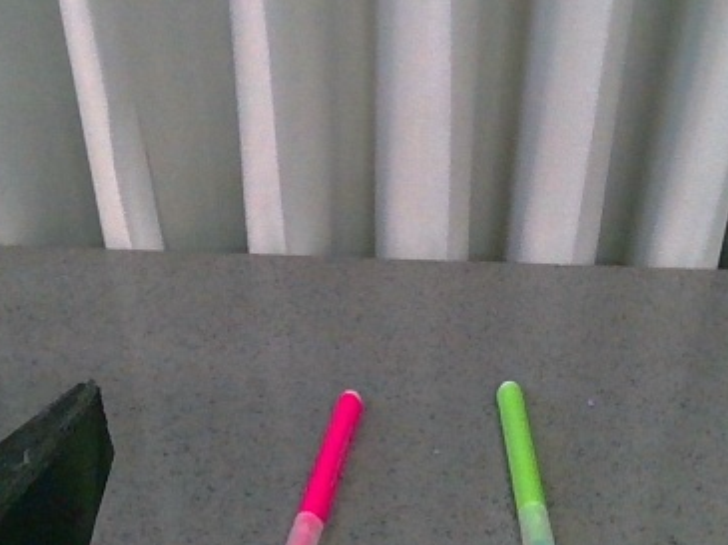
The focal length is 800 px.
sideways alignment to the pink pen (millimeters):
left 27
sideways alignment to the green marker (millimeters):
right 83
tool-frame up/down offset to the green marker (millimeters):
down 261
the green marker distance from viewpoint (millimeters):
428
